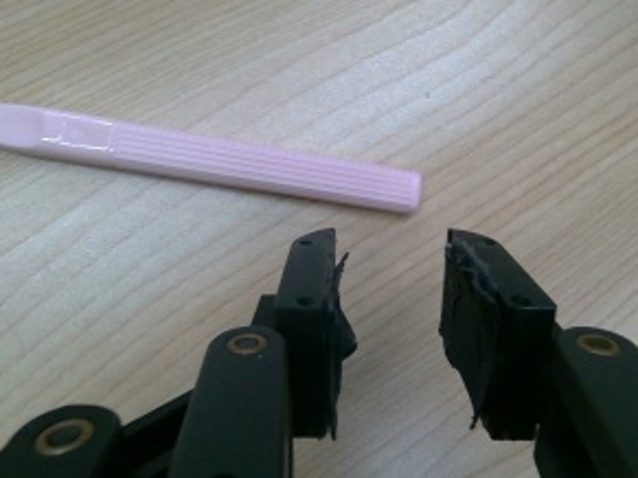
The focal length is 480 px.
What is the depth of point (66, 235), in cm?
12.6
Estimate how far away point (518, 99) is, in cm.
14.7
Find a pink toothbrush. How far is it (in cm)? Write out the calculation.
Position in the image: (44, 132)
Opposite edges: (146, 171), (153, 128)
Size in the image = √((153 - 146)² + (171 - 128)²) = 44 px
Physical size ≈ 1.2 cm
Distance from the camera = focal length × physical size / size in the image = 480 × 1.2 / 44 = 13.1 cm
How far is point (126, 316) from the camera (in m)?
0.127
